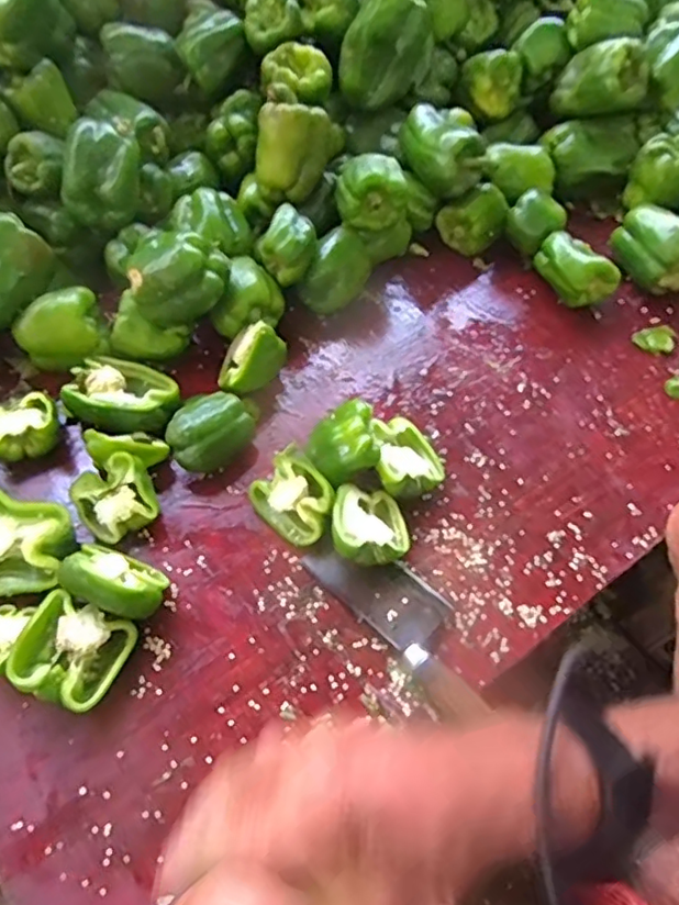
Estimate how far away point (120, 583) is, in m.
0.540
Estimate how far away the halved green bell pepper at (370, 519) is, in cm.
58.0
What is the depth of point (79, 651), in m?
0.496
